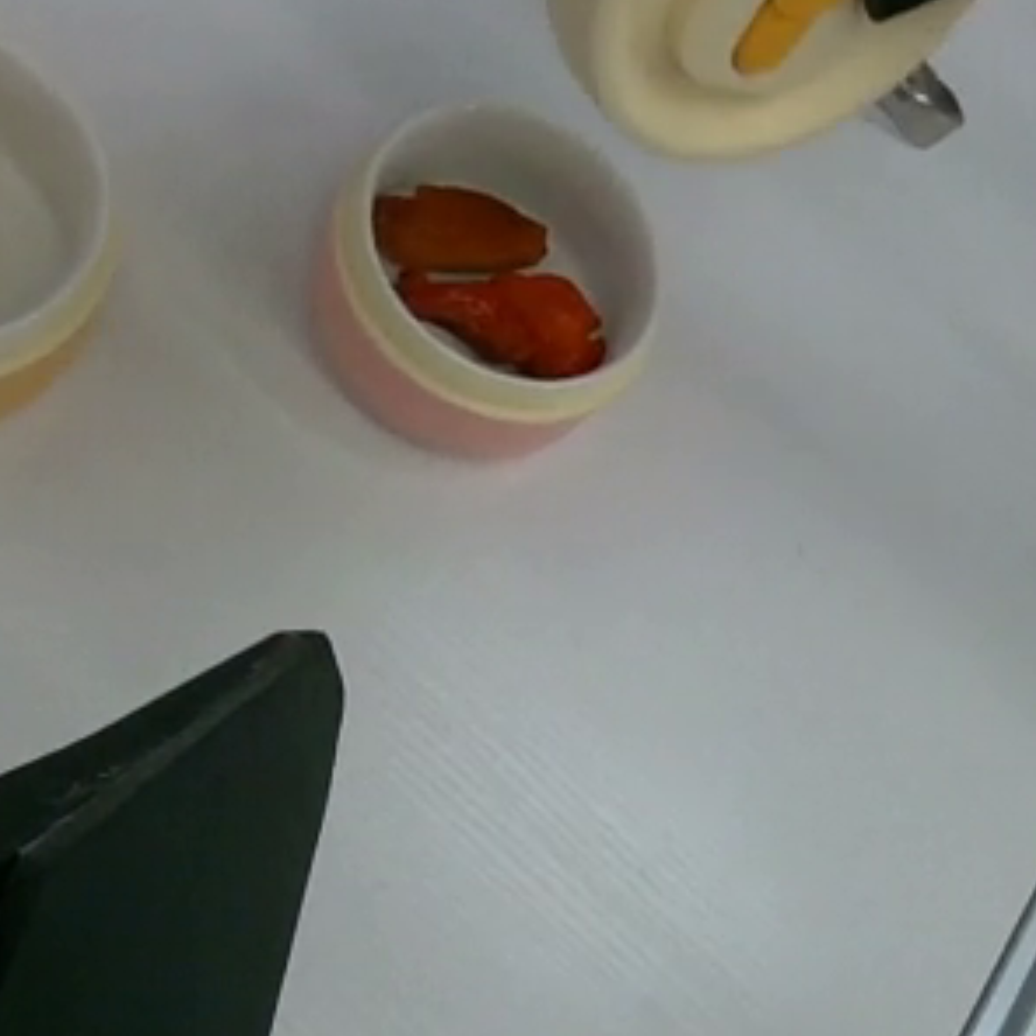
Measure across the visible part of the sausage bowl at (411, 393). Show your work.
Actual size ≈ 12.3 cm
Opposite edges: (359, 408), (604, 163)
Apparent size = √((604 - 359)² + (408 - 163)²) = 346 px
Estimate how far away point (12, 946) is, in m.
0.082
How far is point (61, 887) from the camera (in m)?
0.088
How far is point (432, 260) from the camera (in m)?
0.468
